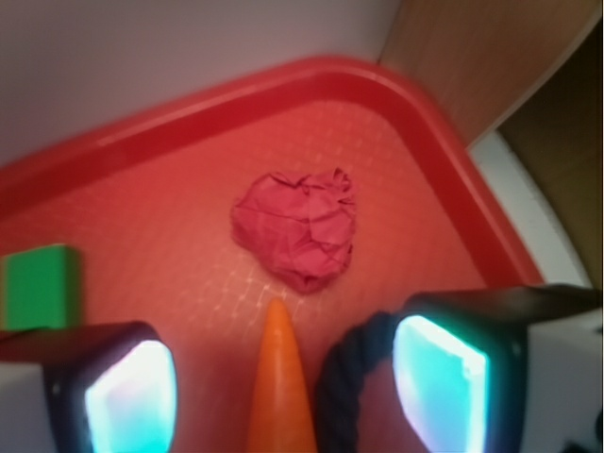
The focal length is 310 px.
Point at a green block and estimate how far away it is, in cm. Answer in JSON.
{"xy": [38, 284], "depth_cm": 12.5}
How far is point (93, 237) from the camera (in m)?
0.144
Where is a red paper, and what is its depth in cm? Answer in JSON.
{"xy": [298, 225], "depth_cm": 10.7}
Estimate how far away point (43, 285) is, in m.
0.125
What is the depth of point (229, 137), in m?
0.161
